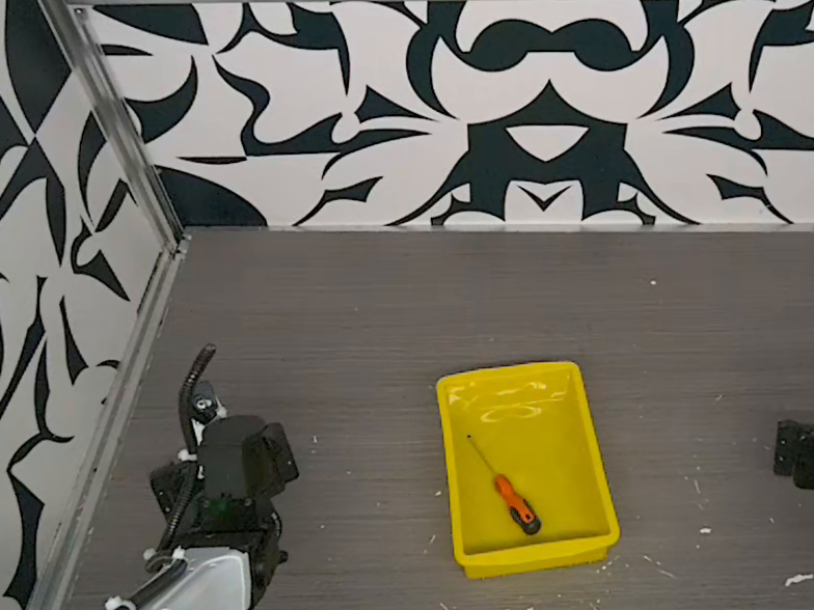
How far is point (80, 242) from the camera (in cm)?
105.0
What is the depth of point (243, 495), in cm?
69.9
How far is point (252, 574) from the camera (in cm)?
65.4
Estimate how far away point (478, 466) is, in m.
0.978
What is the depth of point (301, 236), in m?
1.265
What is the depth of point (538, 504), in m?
0.931
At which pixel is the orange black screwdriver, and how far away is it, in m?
(520, 514), 0.910 m
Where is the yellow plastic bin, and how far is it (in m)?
(531, 488), 0.946 m
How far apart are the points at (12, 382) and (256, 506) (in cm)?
41.1
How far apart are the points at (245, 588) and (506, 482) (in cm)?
37.7
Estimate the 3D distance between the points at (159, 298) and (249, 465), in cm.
61.3
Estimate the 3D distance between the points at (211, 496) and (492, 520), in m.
0.344
